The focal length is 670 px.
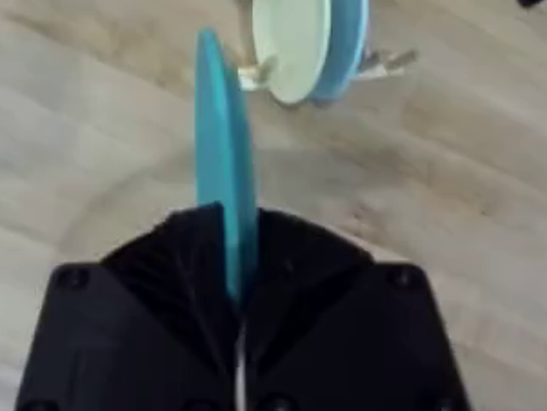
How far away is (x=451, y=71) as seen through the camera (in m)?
0.525

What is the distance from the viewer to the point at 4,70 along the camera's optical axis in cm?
44.9

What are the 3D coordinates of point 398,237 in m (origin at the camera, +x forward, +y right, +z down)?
(0.521, 0.096, 0.024)

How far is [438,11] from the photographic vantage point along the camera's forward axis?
0.520 meters

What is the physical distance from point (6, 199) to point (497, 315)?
0.385 metres

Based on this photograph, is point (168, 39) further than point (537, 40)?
No

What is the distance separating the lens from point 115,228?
47.1 cm

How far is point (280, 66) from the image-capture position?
44.4 centimetres

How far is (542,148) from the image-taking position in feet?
1.790

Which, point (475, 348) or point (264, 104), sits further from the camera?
point (475, 348)

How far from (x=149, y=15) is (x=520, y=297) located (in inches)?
14.28

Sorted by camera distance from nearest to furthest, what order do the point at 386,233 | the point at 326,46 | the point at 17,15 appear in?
the point at 326,46 → the point at 17,15 → the point at 386,233

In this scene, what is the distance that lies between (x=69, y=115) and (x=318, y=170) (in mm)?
187

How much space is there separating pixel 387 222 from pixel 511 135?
124mm

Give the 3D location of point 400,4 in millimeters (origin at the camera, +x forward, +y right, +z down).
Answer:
(513, 97, -155)

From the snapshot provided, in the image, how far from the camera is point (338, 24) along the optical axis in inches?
16.17

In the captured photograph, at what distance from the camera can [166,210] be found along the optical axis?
479 millimetres

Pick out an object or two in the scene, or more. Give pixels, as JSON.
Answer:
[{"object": "cyan plate", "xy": [224, 175]}]
